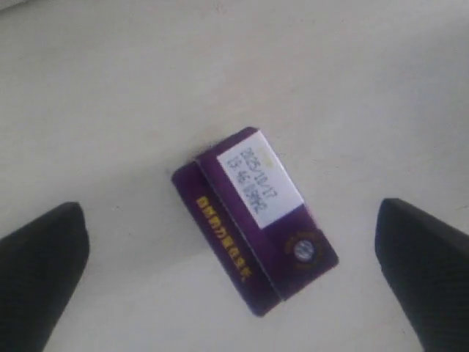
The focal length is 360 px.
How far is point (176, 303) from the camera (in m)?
0.191
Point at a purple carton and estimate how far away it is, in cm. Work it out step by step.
Pixel: (238, 192)
Endpoints: (211, 148), (298, 290)
Apparent span = √((298 − 211)² + (290 − 148)²) = 167 px
True span ≈ 4.9 cm
Distance = focal length × true span ÷ apparent span = 360 × 4.9 ÷ 167 = 10.6 cm
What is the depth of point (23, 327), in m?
0.079
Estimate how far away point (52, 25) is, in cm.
19.1
